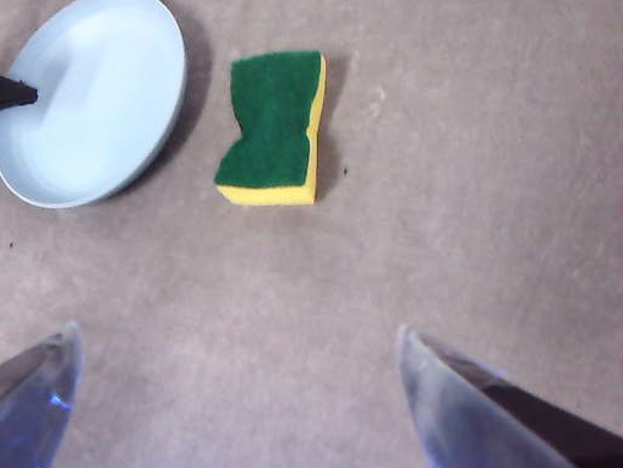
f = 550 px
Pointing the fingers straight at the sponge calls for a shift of 2 cm right and 1 cm up.
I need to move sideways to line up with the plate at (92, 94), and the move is 13 cm left.
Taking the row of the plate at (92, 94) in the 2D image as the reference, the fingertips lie below it.
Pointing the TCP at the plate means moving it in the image up.
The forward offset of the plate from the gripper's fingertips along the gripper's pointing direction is 38 cm.
